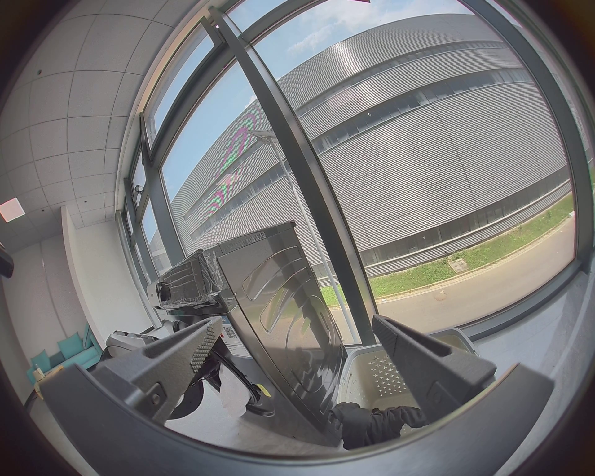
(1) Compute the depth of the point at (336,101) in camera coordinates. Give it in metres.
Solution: 0.563 m
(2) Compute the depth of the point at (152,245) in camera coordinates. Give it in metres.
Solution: 2.041 m
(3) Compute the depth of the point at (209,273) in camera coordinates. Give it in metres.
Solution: 0.270 m
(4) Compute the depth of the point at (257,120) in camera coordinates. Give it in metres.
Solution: 0.720 m
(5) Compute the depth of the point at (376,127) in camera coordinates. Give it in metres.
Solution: 0.528 m
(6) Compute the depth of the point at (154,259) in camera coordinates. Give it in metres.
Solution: 2.128 m
